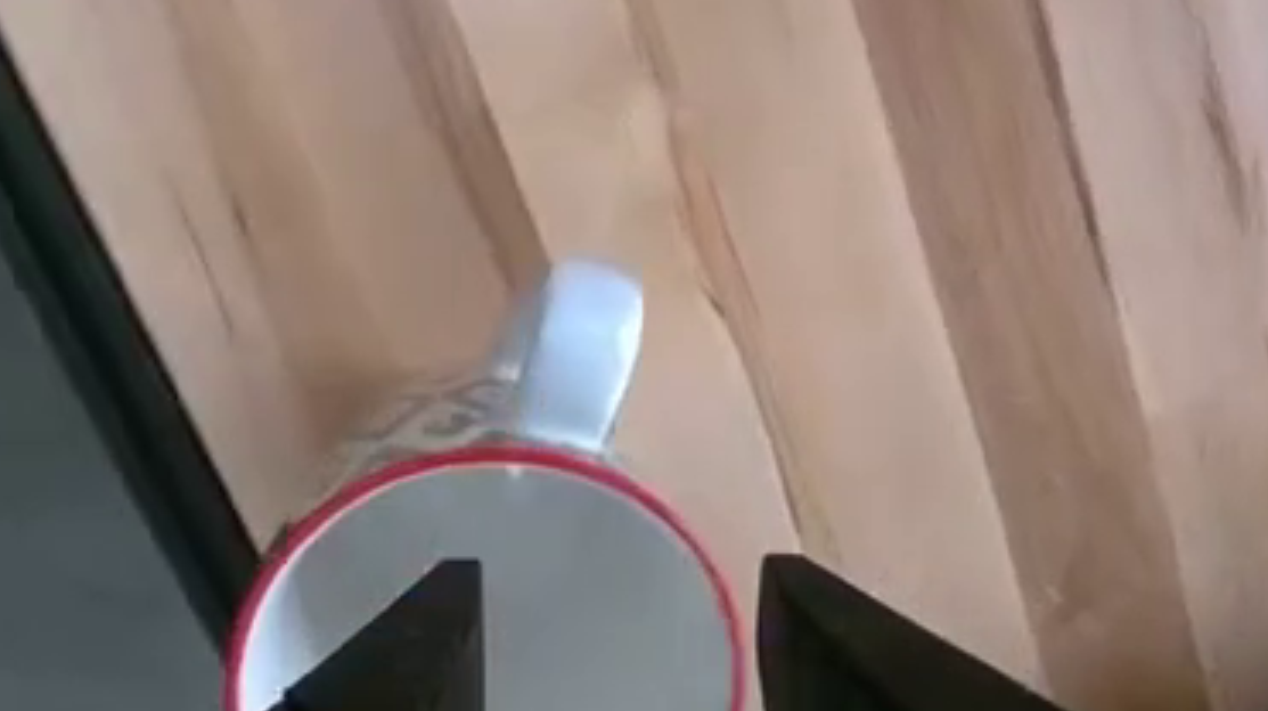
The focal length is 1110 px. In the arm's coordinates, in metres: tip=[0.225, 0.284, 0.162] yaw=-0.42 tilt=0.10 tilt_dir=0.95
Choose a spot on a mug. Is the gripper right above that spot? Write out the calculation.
Mug: at (480, 480)
Spot straight below the gripper: (585, 421)
Offset right in the image ≈ -0.017 m
Offset up in the image ≈ -0.006 m
Image right, in the arm's axes = (cos(yaw), sin(yaw)) = (cos(-0.42), sin(-0.42)) = (0.913, -0.408)
Image up, in the arm's axes = (-sin(yaw), cos(yaw)) = (0.408, 0.913)
Move = offset right · image right + offset up · image up = -0.017 · (0.913, -0.408) + (-0.006) · (0.408, 0.913) = (-0.018, 0.001) m
Goal = tip + move = (0.225, 0.284) + (-0.018, 0.001) = (0.207, 0.285) m
Distance to move = √((-0.018)² + 0.001²) = 0.018 m
Lined up (within 0.02 m)? 0.018 < 0.02, so yes
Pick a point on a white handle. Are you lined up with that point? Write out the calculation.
White handle: at (569, 346)
Spot straight below the gripper: (585, 421)
Offset right in the image ≈ -0.003 m
Offset up in the image ≈ 0.012 m
Image right, in the arm's axes = (cos(yaw), sin(yaw)) = (cos(-0.42), sin(-0.42)) = (0.913, -0.408)
Image up, in the arm's axes = (-sin(yaw), cos(yaw)) = (0.408, 0.913)
Move = offset right · image right + offset up · image up = -0.003 · (0.913, -0.408) + 0.012 · (0.408, 0.913) = (0.002, 0.012) m
Goal = tip + move = (0.225, 0.284) + (0.002, 0.012) = (0.227, 0.296) m
Distance to move = √(0.002² + 0.012²) = 0.012 m
Lined up (within 0.02 m)? 0.012 < 0.02, so yes
